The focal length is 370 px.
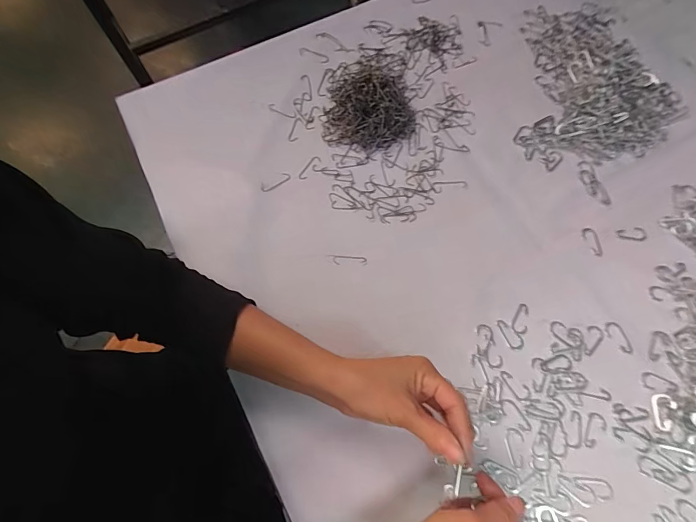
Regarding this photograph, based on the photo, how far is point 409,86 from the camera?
0.525m

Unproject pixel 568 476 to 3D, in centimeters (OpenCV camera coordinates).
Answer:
(21.5, 21.0, 35.9)

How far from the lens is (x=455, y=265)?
1.418ft

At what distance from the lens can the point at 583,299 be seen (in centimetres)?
42.4

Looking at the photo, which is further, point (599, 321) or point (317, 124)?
point (317, 124)

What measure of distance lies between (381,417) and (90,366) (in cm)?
35.6

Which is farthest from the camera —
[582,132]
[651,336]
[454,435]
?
[582,132]

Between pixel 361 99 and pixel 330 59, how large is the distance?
0.130 metres

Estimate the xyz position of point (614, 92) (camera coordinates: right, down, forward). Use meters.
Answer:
(0.361, -0.229, 0.499)

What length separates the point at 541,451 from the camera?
0.366 metres

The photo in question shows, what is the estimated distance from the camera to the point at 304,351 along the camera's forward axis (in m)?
0.310

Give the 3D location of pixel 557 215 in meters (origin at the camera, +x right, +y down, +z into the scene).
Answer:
(0.262, -0.057, 0.460)

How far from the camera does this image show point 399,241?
444 millimetres

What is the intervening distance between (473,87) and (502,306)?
31.7 cm

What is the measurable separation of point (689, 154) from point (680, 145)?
15mm

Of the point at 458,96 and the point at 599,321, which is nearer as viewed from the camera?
the point at 599,321

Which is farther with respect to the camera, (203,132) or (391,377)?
(203,132)

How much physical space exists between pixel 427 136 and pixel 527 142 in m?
0.135

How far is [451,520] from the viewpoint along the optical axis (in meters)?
0.256

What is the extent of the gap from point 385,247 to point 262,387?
208 millimetres

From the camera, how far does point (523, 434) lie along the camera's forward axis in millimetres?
372

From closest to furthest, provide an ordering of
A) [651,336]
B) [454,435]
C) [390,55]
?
[454,435] < [651,336] < [390,55]

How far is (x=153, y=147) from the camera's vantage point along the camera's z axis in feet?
1.578
